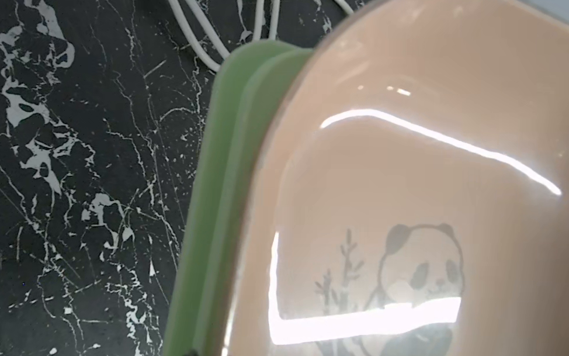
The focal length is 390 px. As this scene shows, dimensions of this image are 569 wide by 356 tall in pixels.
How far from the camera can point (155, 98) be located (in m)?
0.314

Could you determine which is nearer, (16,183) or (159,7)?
(16,183)

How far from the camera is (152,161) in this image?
1.001ft

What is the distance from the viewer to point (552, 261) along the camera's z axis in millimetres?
143

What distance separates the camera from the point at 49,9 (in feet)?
0.861

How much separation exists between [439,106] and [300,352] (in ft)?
0.245

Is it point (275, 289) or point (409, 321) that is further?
point (409, 321)

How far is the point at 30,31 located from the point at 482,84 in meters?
0.281

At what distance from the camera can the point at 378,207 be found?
120 millimetres

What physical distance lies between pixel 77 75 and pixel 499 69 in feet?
0.875

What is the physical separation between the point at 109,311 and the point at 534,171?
0.255 m

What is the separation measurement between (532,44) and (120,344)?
0.278 metres

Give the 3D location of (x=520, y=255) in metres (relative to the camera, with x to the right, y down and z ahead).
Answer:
(0.072, 0.022, 0.143)

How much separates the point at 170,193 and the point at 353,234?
0.226m

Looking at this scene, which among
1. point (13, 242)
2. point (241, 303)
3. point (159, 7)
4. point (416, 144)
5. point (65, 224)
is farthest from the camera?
point (159, 7)

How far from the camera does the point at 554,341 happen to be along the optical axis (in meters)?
0.142

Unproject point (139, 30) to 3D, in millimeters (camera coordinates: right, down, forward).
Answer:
(-124, -118, 312)

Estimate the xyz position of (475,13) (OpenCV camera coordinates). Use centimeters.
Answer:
(4.3, -3.6, 10.0)

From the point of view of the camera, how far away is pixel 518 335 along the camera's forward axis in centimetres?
14.3

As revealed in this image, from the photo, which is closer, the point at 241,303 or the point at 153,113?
the point at 241,303

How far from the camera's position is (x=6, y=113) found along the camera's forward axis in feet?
0.769

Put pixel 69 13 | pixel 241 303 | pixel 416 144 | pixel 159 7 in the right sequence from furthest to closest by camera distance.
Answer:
pixel 159 7 > pixel 69 13 > pixel 416 144 > pixel 241 303

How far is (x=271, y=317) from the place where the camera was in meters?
0.106
